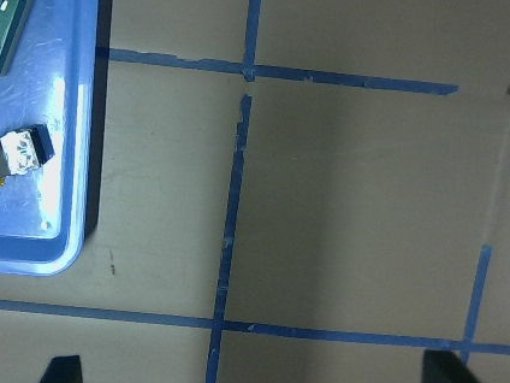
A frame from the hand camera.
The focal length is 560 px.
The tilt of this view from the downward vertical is 15 degrees.
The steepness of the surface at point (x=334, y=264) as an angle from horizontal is 0 degrees.
